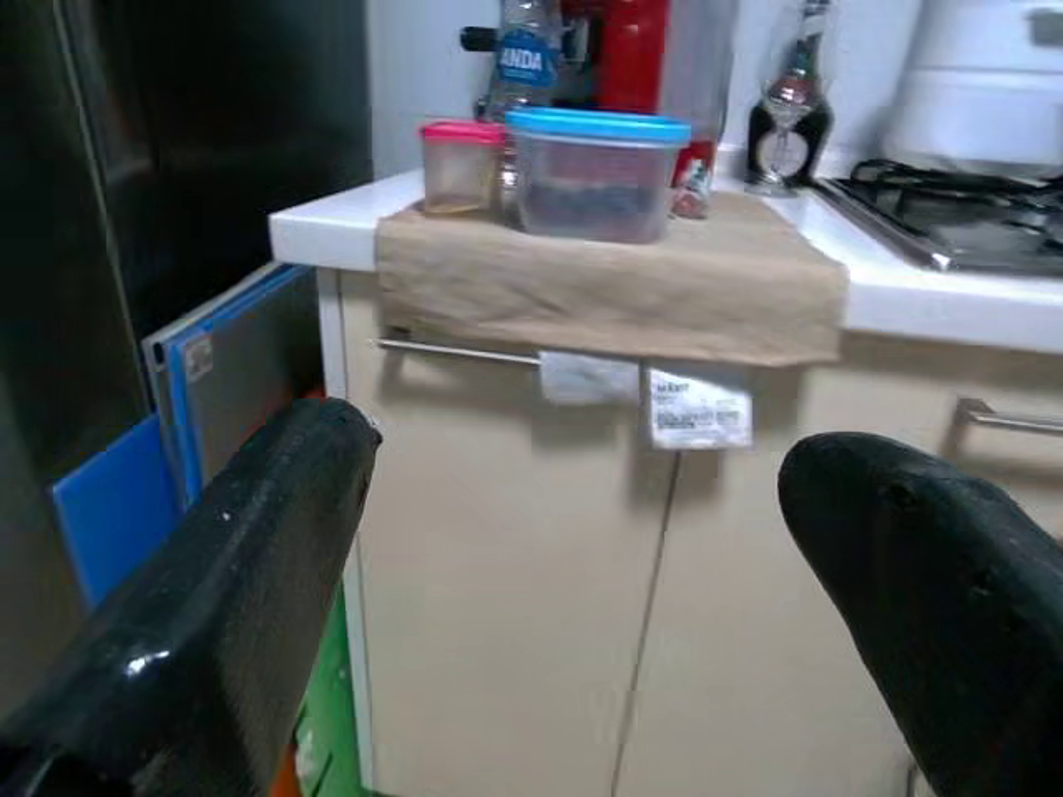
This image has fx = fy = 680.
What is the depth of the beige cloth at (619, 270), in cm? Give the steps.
True span ~ 33.7 cm
Endpoints: (376, 252), (846, 287)
Span in the image = sqrt((846 - 376)**2 + (287 - 252)**2) = 471 px
Distance from the camera = focal length * true span / span in the image = 680 * 33.7 / 471 = 48.7 cm
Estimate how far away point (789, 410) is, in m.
0.52
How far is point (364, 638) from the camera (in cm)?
72.0
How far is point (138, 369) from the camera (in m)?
0.56
